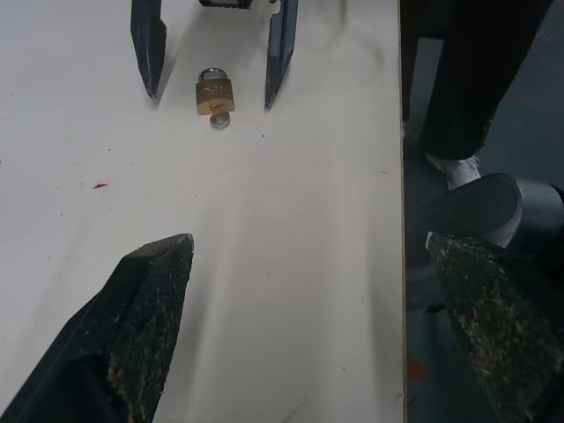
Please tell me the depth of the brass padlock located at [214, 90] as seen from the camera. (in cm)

21.5 cm.

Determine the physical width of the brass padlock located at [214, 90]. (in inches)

0.9 in.

